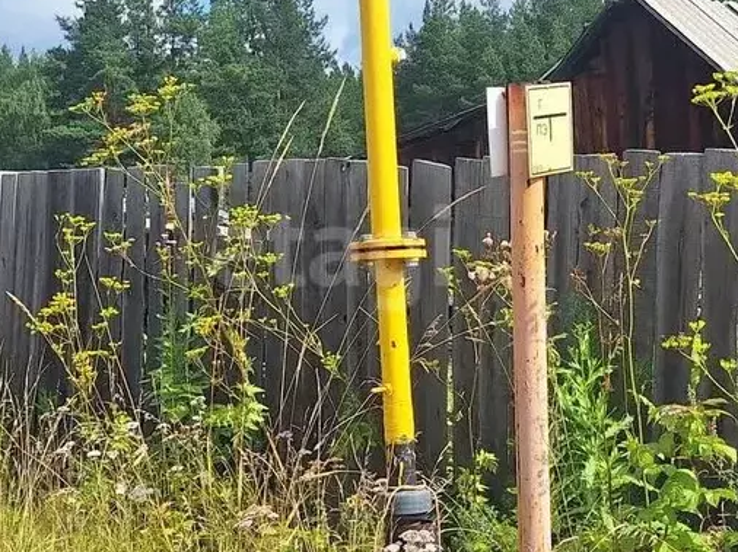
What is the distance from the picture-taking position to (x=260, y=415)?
433cm

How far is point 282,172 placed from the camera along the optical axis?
15.4ft

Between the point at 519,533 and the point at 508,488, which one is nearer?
the point at 519,533

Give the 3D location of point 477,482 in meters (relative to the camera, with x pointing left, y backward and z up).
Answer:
(-0.36, -4.02, -0.70)

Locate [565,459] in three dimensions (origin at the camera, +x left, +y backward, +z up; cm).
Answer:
(-60, -366, -56)

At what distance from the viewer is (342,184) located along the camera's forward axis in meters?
4.56

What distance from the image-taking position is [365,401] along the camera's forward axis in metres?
4.37

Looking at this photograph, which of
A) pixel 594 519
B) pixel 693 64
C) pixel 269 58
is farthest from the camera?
pixel 269 58

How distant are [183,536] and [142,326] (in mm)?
1431

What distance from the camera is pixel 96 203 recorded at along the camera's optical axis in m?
5.28

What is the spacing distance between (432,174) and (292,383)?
100 cm

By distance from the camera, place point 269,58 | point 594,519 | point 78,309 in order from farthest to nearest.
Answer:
point 269,58, point 78,309, point 594,519

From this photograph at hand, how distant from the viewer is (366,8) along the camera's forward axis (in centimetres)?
282

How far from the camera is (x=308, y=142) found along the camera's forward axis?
55.2 meters

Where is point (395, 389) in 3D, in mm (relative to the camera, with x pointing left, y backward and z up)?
(-65, -2889, -275)

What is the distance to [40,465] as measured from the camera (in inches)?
187

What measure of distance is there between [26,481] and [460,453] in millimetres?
1658

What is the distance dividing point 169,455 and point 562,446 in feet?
5.82

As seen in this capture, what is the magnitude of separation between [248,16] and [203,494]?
233 ft

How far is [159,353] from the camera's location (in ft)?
16.3

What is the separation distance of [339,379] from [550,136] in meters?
2.01

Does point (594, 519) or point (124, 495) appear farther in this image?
point (124, 495)

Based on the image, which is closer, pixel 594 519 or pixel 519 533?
pixel 519 533
